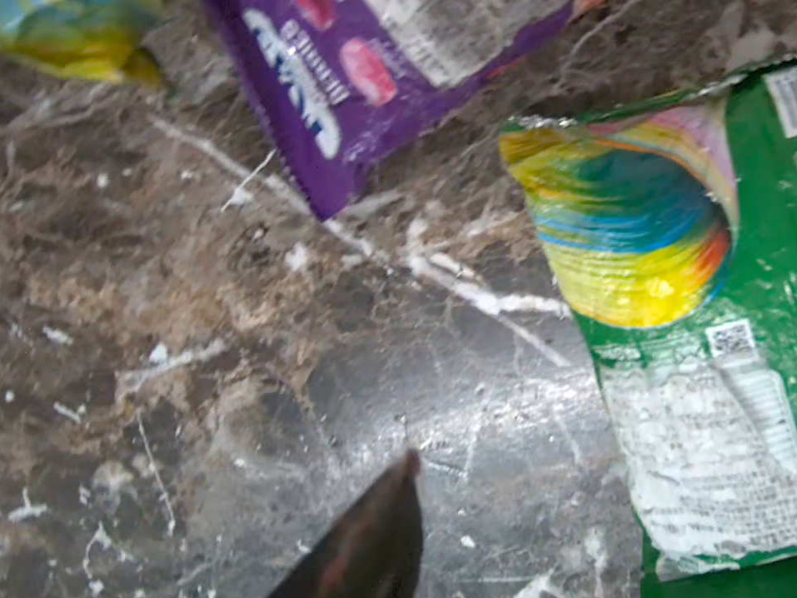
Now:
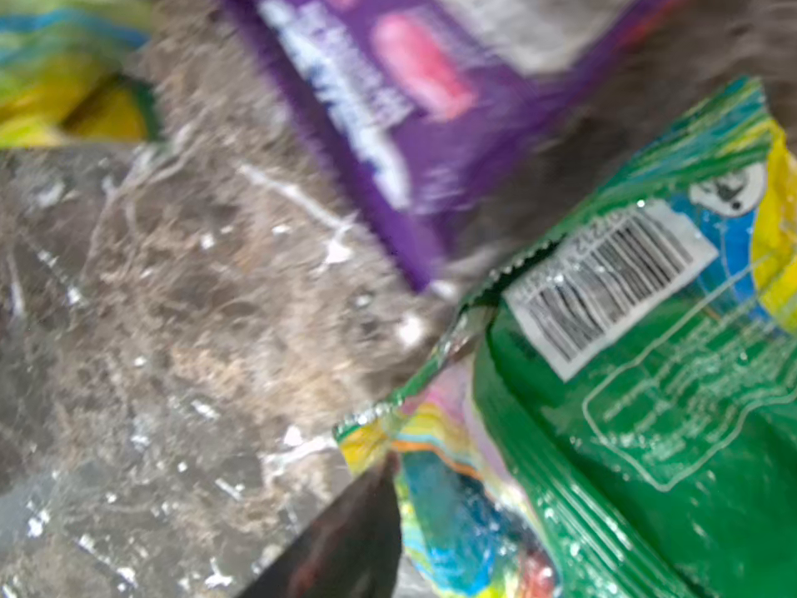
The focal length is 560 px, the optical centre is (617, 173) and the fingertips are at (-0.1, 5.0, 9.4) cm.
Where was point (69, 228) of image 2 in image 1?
out of view
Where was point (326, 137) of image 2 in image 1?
[269, 104]
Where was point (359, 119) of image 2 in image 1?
[312, 96]
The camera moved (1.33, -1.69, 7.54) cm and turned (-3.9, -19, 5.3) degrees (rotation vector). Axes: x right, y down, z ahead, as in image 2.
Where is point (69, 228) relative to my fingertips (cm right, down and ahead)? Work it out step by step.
Same point in image 1: out of view, so can't triangulate
Estimated depth: about 17.6 cm
Right of the camera = (x - centre x) * depth / focal length = (69 - 617) * 17.6 / 560 = -17.2 cm
Down from the camera = (y - centre y) * depth / focal length = (228 - 173) * 17.6 / 560 = 1.7 cm
From the fingertips = (right, down, depth) - fingertips = (-17.2, 1.7, 17.6) - (-0.1, 5.0, 9.4) = (-17.1, -3.3, 8.2) cm
If I closed now, would that point be between the fingertips? no
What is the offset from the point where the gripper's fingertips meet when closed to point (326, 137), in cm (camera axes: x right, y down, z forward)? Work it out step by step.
Same point in image 1: (269, 104)
Lens distortion: small
Without the rotation = (269, 104) rotated by (3.9, 19, -5.3) degrees = (482, 97)
Shift in x = 482 - 326 = 156 px
Pixels from centre = 482 - 617 = -135 px
Depth = (focal length * move right - pixels from centre * move ahead) / shift = (560 * 1.33 - (-135) * 7.54) / 156 = (744.8 - (-1017.9)) / 156 = 1762.7 / 156 = 11.3 cm
Right of the camera = (x - centre x) * depth / focal length = (326 - 617) * 11.3 / 560 = -5.9 cm
Down from the camera = (y - centre y) * depth / focal length = (137 - 173) * 11.3 / 560 = -0.7 cm
From the fingertips = (right, down, depth) - fingertips = (-5.9, -0.7, 11.3) - (-0.1, 5.0, 9.4) = (-5.8, -5.7, 1.9) cm
If I closed now, would that point be between the fingertips? no
